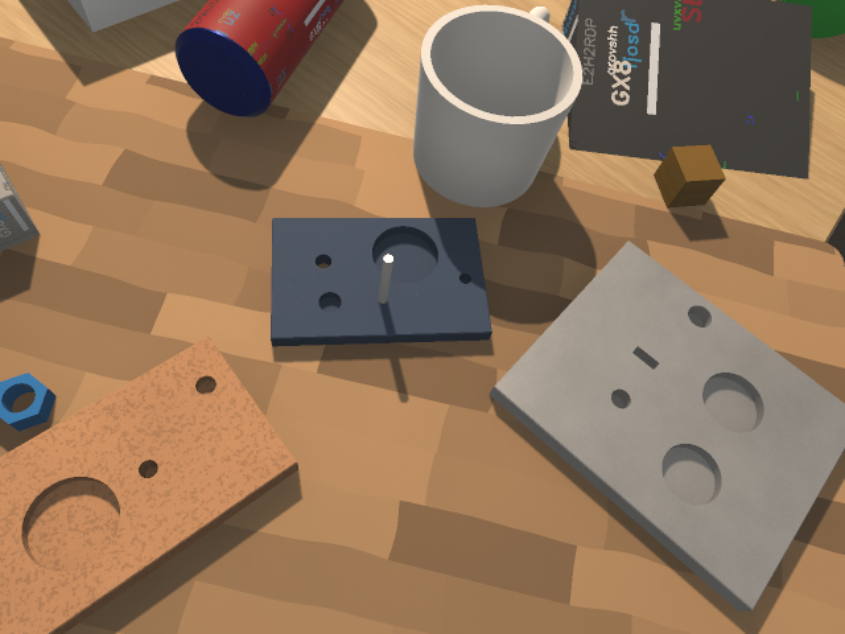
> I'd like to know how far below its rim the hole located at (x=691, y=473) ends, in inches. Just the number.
0.2
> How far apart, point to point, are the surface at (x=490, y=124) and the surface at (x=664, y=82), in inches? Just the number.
6.2
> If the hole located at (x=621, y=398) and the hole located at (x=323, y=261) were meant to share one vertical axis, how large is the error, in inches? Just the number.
6.0
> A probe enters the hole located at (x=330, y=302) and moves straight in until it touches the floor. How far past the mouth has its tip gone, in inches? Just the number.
0.2
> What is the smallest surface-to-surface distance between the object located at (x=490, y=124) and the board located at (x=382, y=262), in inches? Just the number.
0.5
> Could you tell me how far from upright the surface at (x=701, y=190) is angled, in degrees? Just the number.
0
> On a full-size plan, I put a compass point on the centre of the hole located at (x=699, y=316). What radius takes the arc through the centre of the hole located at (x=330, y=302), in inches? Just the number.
7.1
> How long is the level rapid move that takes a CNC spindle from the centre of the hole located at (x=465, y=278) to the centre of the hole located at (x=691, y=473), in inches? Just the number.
5.3
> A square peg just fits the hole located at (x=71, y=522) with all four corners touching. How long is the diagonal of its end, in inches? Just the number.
1.4
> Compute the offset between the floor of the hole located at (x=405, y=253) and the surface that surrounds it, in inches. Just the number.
0.3
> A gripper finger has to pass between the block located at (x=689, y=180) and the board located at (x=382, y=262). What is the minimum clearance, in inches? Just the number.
4.4
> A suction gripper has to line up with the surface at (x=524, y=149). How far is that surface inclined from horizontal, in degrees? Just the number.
87
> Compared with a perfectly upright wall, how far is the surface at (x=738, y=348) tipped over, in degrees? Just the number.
90
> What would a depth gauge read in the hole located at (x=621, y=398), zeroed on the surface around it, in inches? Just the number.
0.3
